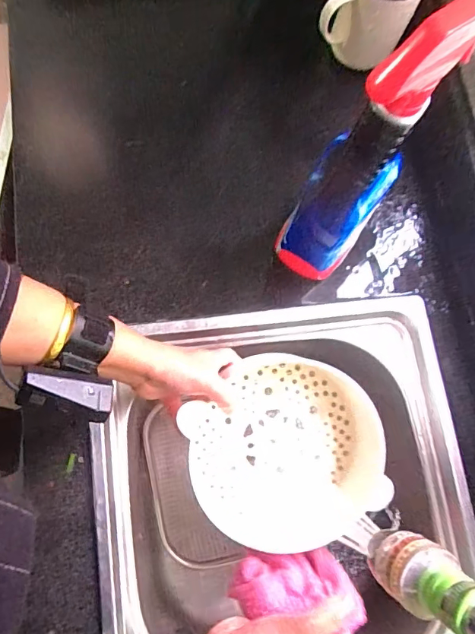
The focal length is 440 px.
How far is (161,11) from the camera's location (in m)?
0.679

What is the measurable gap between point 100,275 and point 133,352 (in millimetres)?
169

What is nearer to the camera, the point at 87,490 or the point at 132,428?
the point at 87,490

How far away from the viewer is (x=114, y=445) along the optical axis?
0.476m

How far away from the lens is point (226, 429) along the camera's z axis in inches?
18.58

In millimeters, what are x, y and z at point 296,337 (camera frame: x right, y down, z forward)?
(67, 26, 518)

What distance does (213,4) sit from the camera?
0.678 metres

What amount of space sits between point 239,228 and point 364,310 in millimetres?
175

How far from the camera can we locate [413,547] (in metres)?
0.257

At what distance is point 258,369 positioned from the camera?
18.90 inches

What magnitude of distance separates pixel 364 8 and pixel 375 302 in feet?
1.090

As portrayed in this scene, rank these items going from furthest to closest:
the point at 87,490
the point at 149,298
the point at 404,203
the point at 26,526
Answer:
1. the point at 404,203
2. the point at 149,298
3. the point at 87,490
4. the point at 26,526

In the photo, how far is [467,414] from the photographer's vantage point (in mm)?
542

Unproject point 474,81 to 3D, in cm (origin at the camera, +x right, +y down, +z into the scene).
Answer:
(25.0, -24.7, 51.7)

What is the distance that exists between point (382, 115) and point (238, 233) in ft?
0.755

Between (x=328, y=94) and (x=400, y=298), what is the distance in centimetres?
29.0

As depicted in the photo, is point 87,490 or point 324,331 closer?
point 87,490

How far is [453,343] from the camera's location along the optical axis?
1.784ft

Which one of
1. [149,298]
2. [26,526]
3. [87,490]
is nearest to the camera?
[26,526]

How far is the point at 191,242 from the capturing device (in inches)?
20.98

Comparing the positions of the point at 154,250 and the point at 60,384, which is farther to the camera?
the point at 154,250

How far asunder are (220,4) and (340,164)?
0.445 m

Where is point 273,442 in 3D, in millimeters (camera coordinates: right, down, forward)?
(39, 139, 480)
